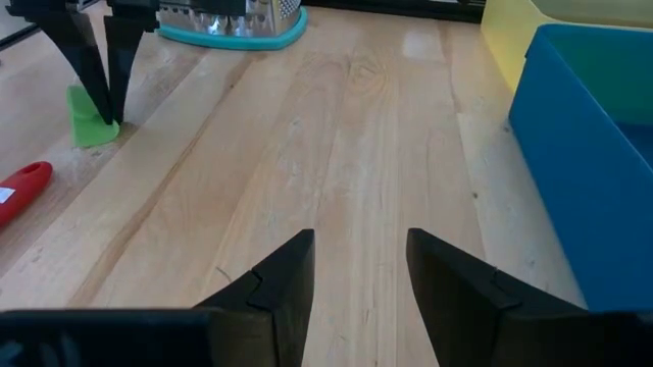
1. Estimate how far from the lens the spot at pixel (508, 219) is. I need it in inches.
I'd say 7.7 inches.
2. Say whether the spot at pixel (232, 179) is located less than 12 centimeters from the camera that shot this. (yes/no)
No.
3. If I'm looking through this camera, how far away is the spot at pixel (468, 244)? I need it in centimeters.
Depth: 18.2 centimeters.
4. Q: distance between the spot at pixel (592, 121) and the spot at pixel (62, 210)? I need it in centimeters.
I get 28.1 centimeters.
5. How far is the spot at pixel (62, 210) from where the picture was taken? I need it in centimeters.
Roughly 18.2 centimeters.
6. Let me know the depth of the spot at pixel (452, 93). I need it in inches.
11.5 inches or so.
